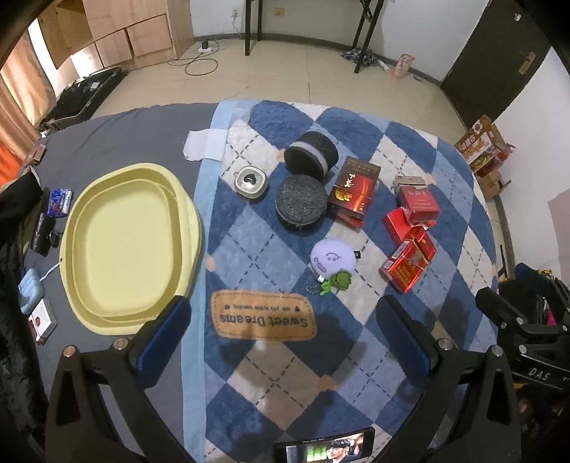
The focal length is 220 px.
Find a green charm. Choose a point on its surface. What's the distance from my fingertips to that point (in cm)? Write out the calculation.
Where the fingertips would meet: at (285, 292), depth ≈ 13.1 cm
Green charm: at (338, 281), depth ≈ 28.0 cm
Forward = object depth - fingertip depth = 28.0 - 13.1 = 14.9 cm
Right of the fingertips ≈ 7.0 cm
Down from the fingertips ≈ 2.6 cm
Straight-line distance = √(forward² + right² + down²) = √(14.9² + 7.0² + 2.6²) = 16.7 cm
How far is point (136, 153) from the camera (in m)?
0.323
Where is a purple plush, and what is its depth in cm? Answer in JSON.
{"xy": [333, 258], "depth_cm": 28.6}
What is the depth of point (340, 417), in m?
0.236
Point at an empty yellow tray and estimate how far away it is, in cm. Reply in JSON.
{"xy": [132, 245], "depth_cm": 27.8}
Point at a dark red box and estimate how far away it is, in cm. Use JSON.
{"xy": [355, 191], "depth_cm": 28.7}
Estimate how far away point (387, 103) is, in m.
1.123
